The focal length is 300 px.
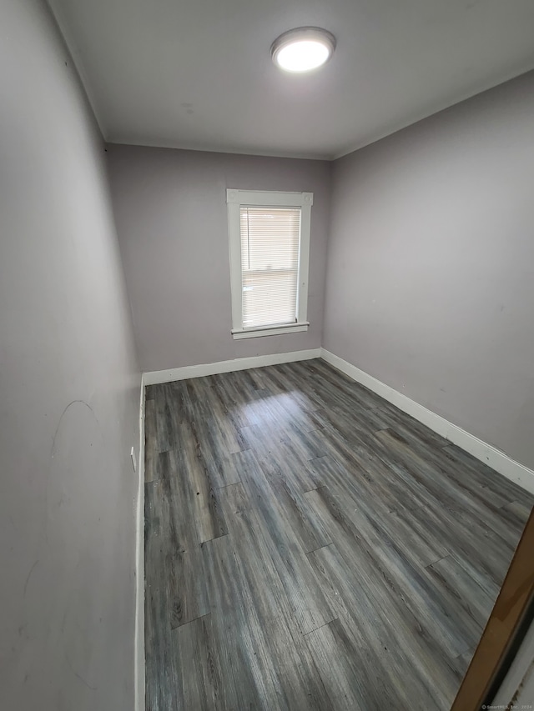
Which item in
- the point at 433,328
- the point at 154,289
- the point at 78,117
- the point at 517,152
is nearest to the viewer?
the point at 78,117

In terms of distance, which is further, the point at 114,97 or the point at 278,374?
the point at 278,374

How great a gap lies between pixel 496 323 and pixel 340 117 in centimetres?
184

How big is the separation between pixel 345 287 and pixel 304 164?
4.51ft

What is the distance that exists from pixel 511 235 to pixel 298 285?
2.10 m

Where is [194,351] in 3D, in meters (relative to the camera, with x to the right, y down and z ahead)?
(-0.83, -0.05, 3.39)

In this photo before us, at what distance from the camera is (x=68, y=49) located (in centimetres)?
131

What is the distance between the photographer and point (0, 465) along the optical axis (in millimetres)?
409

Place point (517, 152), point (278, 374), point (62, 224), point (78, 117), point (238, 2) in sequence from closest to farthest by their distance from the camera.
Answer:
1. point (62, 224)
2. point (238, 2)
3. point (78, 117)
4. point (517, 152)
5. point (278, 374)

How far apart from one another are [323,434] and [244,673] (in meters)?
1.56

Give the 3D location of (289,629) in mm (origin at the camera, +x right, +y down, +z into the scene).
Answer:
(92, 1142, 1228)

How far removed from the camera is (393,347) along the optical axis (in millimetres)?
2807

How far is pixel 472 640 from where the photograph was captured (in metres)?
1.18

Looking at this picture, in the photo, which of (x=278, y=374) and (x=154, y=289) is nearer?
(x=154, y=289)

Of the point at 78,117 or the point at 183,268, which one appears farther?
the point at 183,268

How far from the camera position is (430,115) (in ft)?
6.96

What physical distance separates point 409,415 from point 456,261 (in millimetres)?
1361

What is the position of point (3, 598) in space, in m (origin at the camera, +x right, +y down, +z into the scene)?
(-0.33, 0.31, 0.37)

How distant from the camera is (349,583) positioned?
139 cm

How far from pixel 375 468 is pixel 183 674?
153 centimetres

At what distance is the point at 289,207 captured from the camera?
10.7 ft

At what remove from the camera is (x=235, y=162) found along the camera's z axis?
2918mm

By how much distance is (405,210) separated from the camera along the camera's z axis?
247 cm
